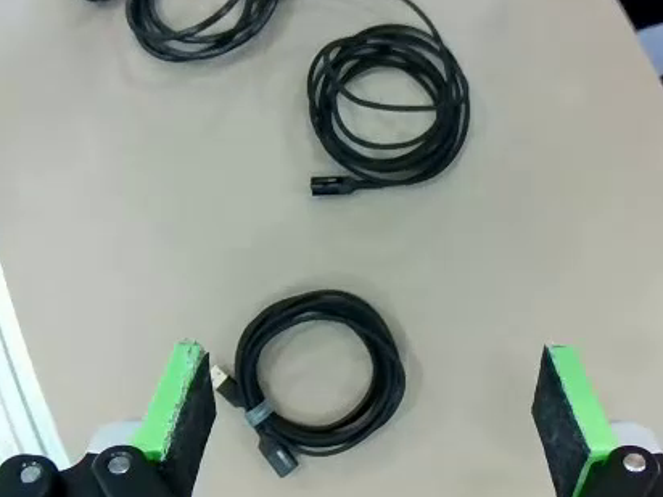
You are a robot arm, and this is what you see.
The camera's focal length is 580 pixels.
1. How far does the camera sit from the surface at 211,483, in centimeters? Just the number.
42.7
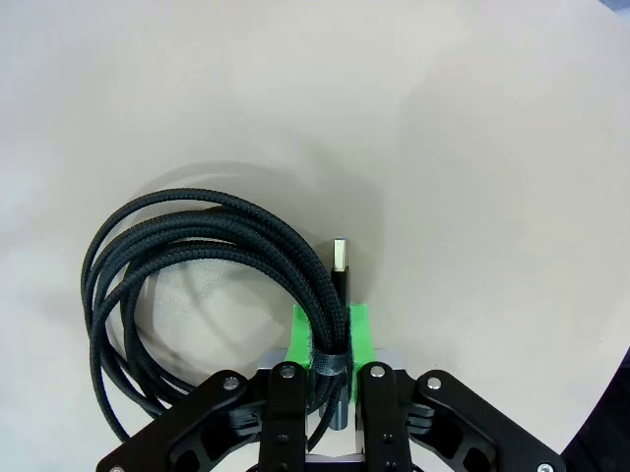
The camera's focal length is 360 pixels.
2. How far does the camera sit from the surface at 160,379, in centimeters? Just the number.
16.7
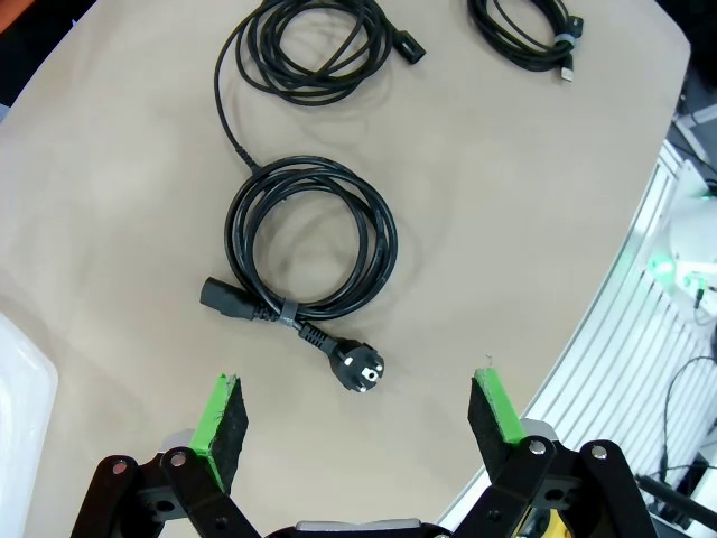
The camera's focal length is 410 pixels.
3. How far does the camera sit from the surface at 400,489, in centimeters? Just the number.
33.1
